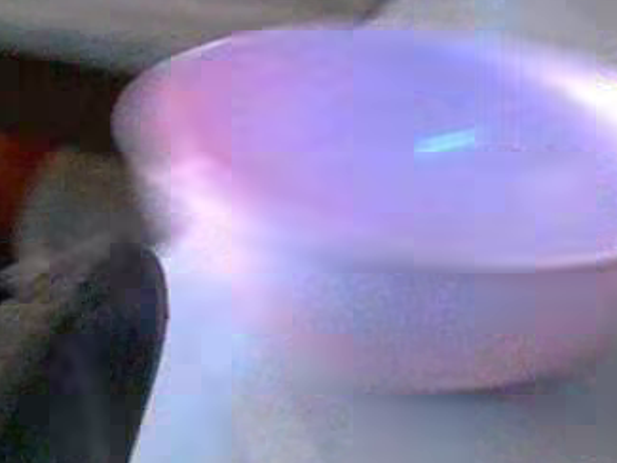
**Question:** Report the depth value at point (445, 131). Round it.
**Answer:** About 23 cm

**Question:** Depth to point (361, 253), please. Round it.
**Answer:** About 13 cm

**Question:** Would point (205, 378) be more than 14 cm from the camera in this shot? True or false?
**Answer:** True

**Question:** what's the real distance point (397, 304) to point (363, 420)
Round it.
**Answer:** About 5 cm

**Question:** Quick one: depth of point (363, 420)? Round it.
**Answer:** About 18 cm

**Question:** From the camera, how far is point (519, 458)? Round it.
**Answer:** About 17 cm

